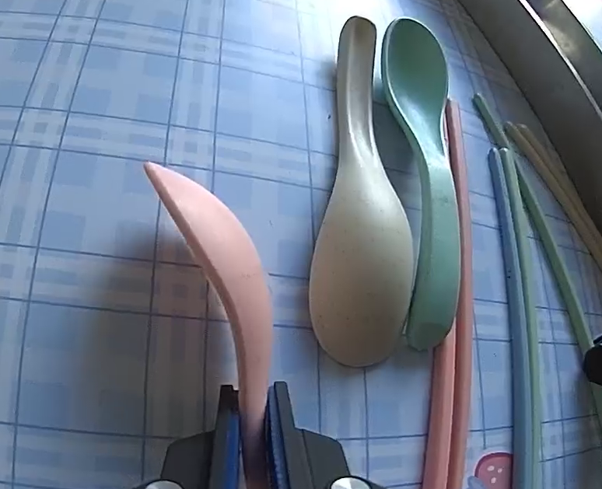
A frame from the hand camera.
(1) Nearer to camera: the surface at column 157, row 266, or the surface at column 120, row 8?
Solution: the surface at column 157, row 266
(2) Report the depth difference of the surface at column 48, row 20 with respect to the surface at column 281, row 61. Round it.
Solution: -4 cm
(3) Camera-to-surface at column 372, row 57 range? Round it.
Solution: 20 cm
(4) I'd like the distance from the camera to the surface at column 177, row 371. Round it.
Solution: 13 cm
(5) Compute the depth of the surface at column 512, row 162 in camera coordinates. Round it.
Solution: 22 cm
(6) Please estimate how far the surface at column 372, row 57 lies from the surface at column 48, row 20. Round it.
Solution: 14 cm
